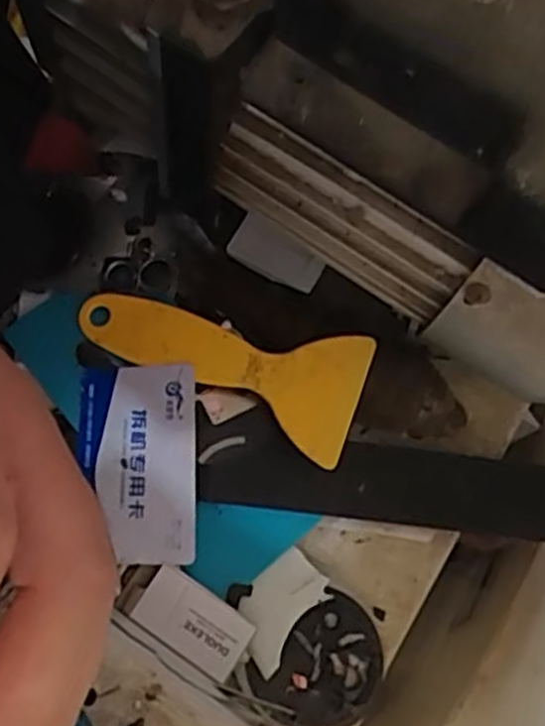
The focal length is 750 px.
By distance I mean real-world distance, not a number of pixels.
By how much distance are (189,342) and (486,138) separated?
6.29 inches

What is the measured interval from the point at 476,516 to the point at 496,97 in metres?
0.200

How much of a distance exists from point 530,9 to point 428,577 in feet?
0.787

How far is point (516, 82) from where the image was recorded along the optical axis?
0.218m

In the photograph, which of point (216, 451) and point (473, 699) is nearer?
point (216, 451)

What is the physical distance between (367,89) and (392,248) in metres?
0.060

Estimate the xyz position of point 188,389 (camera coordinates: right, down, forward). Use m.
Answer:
(-0.038, 0.011, 0.337)

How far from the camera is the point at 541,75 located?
8.49 inches

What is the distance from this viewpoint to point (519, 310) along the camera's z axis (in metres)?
0.270

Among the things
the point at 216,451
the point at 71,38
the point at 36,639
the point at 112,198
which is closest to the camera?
the point at 36,639

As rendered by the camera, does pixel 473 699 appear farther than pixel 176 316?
Yes

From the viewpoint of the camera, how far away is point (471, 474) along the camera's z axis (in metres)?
0.359

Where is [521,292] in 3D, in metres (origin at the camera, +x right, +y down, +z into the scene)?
(0.084, -0.025, 0.268)

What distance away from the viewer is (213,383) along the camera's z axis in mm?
339

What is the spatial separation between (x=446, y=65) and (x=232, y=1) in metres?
0.070

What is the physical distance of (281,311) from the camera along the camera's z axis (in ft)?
1.170

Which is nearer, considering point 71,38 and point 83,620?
point 83,620

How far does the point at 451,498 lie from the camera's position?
1.170 ft

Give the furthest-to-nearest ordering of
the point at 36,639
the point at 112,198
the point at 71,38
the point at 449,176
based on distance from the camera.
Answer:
the point at 112,198
the point at 71,38
the point at 449,176
the point at 36,639

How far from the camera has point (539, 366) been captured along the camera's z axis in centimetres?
27.7

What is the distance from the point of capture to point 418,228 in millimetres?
273

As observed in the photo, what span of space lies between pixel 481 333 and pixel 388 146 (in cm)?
7.7

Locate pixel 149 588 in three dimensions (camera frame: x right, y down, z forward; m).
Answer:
(-0.052, 0.094, 0.317)
